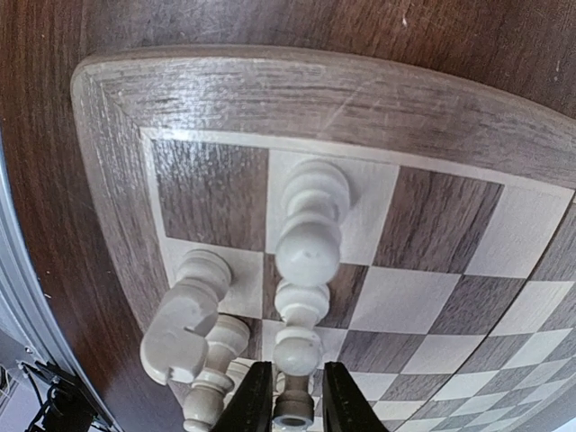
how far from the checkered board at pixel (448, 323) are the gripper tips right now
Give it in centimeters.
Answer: 6
